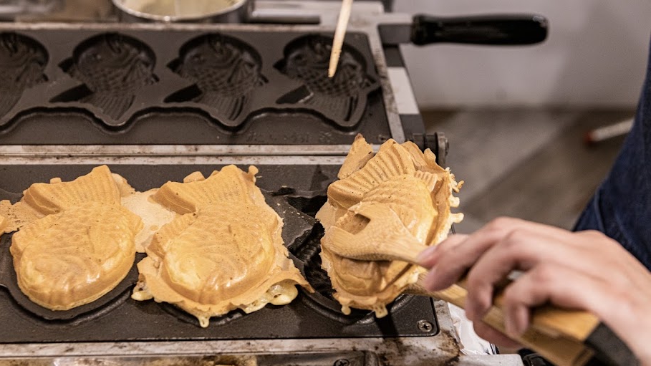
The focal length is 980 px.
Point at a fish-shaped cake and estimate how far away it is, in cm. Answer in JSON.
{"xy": [403, 198], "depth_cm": 73.9}
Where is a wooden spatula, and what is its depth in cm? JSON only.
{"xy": [547, 320], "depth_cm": 58.4}
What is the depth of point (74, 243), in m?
0.76
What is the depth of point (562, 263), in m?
0.58
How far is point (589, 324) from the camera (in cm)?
57.0
